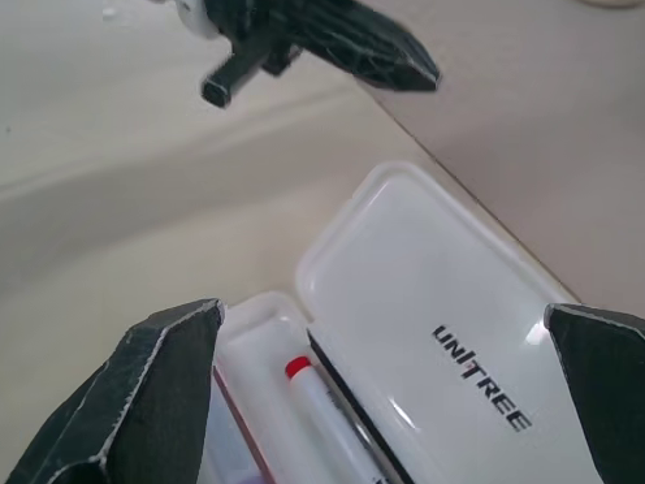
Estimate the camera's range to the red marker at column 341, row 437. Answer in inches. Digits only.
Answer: 8.7
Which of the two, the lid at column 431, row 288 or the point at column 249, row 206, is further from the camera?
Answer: point at column 249, row 206
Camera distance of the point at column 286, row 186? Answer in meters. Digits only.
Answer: 0.337
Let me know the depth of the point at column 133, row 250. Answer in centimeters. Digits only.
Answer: 30.4
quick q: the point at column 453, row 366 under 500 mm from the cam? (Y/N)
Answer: Y
